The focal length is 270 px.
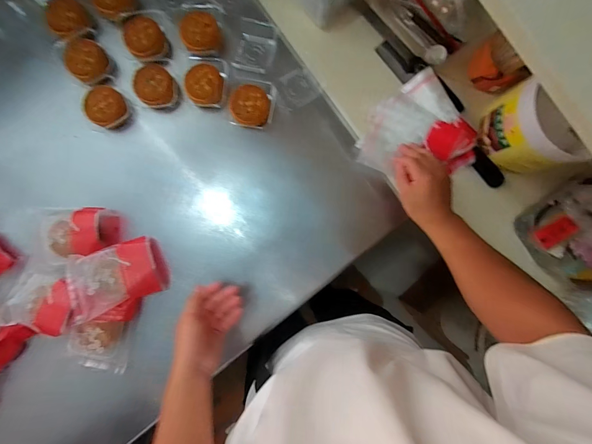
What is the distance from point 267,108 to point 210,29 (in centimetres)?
17.0

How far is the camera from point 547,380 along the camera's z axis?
0.689 feet

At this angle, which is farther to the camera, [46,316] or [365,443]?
[46,316]

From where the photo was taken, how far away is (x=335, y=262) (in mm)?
506

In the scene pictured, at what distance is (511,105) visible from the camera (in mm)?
404

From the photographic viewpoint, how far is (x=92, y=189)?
50.0 centimetres

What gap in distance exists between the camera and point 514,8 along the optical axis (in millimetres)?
226

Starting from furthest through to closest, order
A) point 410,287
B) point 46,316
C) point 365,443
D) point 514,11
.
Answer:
1. point 410,287
2. point 46,316
3. point 514,11
4. point 365,443

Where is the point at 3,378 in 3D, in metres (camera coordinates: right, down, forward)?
(-0.496, 0.265, 0.464)

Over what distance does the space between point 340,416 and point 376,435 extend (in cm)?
4.1

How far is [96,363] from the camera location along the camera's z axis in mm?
456

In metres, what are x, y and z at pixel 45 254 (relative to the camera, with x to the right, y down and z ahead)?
(-0.414, 0.054, 0.451)

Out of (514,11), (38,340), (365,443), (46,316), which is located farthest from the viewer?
(38,340)

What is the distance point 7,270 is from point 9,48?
1.397 ft

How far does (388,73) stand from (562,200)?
1.192 feet

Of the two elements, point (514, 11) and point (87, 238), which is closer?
point (514, 11)

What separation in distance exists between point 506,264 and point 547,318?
0.226ft

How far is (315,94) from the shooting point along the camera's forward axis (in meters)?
0.50

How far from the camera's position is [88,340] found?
1.462 feet

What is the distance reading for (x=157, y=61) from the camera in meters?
0.46

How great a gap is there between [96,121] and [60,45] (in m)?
0.15

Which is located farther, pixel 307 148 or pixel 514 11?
pixel 307 148

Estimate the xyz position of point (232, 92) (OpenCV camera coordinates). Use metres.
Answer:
(-0.108, -0.221, 0.466)
